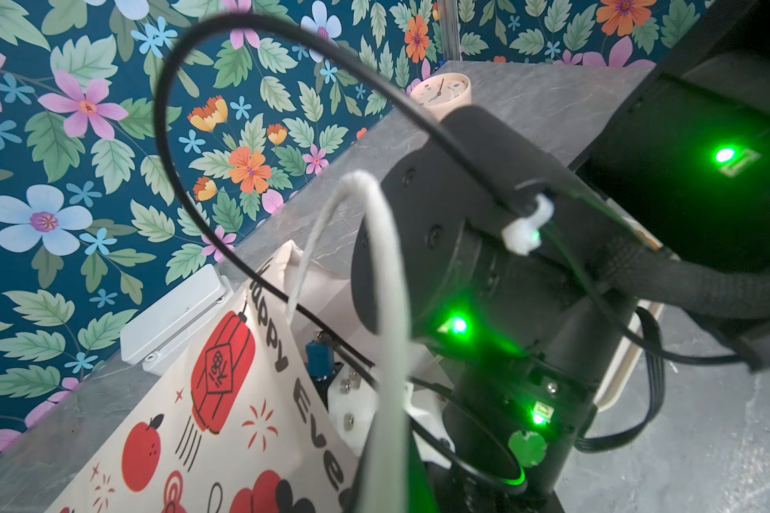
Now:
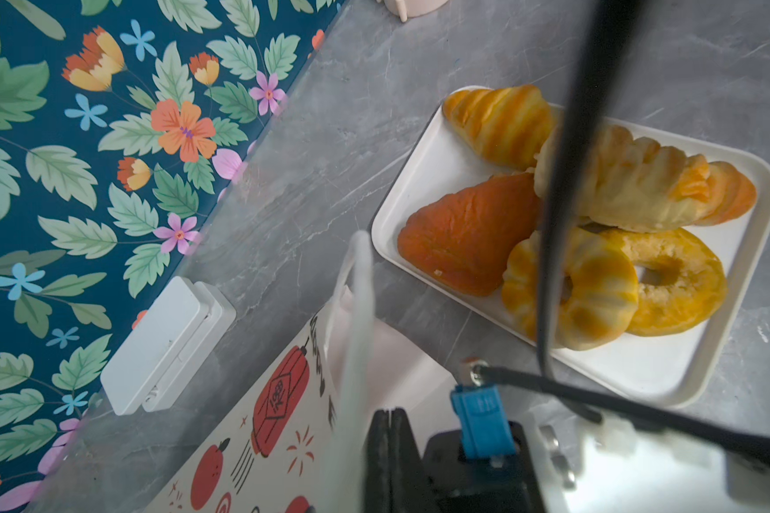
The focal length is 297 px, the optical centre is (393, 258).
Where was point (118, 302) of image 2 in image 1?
[154, 283]
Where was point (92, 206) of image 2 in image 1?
[168, 203]
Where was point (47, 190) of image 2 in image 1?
[146, 184]
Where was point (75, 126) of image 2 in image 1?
[181, 148]
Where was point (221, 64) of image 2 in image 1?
[289, 134]
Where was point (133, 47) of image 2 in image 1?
[235, 110]
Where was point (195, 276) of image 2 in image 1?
[222, 272]
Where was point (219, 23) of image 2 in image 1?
[294, 109]
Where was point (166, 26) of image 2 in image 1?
[260, 104]
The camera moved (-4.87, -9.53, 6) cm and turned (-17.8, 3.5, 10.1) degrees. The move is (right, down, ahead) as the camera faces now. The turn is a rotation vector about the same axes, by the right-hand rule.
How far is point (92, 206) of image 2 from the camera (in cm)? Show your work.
Match in image 1: (168, 203)
Lens distortion: small
With the camera's turn undone = (168, 203) rotated by (17.8, -3.5, -10.1) degrees = (98, 144)
Disparity in y = 144 − 206 = -62 px
Pixels from centre = 144 − 258 = -114 px
Depth = (focal length × move down − pixels from centre × move ahead) / disparity = (297 × (-9.53) − (-114) × 6) / (-62) = (-2830.41 − (-684)) / (-62) = -2146.41 / (-62) = 34.6 cm
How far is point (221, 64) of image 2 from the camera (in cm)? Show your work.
Match in image 1: (289, 134)
Lens distortion: small, but non-square pixels can throw off triangulation
Estimated depth ≈ 40.8 cm
